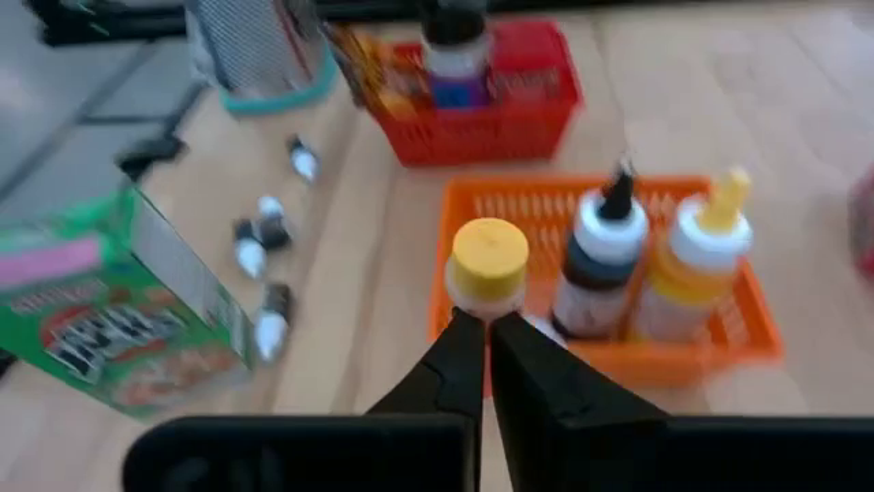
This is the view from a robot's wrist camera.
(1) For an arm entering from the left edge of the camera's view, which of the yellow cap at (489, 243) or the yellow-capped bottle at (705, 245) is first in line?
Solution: the yellow cap
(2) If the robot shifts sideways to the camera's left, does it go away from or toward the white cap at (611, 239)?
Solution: away from
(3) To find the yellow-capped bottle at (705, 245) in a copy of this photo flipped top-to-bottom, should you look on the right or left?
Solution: right
